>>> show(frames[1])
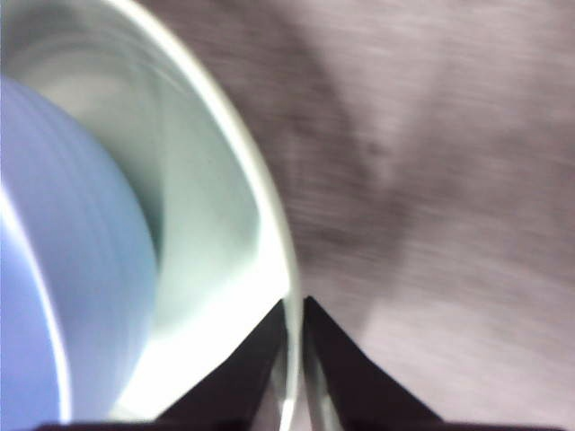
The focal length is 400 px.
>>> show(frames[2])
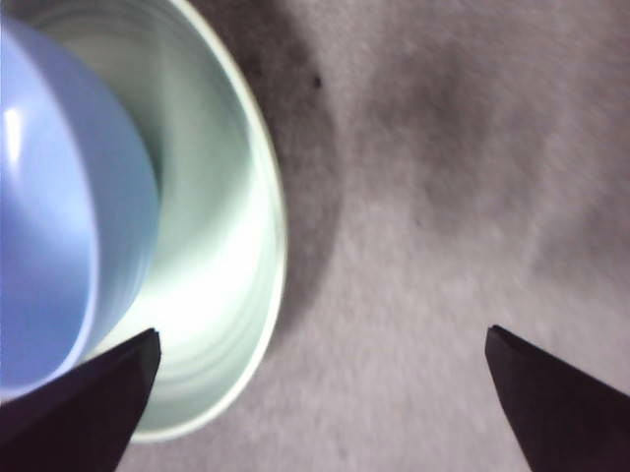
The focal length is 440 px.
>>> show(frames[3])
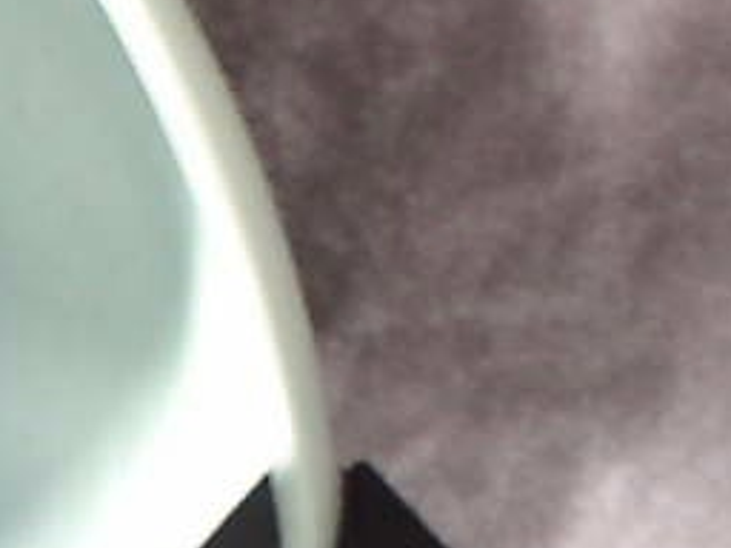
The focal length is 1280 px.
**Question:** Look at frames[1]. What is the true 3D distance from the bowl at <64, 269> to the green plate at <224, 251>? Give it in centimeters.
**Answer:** 6.7 cm

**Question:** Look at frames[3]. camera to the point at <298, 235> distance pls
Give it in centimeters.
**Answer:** 13.7 cm

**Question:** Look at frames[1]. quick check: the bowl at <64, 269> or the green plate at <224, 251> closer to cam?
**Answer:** The bowl

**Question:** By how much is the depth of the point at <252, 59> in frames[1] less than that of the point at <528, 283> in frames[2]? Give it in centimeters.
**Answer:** 2.2 cm

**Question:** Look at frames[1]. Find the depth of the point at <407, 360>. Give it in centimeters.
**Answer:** 13.0 cm

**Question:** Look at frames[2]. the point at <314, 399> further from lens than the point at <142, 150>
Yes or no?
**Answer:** Yes

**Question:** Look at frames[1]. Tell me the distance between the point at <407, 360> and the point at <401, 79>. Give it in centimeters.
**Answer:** 8.6 cm

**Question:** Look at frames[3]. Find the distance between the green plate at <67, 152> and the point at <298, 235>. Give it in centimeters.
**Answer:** 2.6 cm

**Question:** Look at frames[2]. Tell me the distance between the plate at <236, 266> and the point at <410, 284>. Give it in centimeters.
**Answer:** 7.3 cm

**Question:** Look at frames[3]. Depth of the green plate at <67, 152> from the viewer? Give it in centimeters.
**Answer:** 13.4 cm

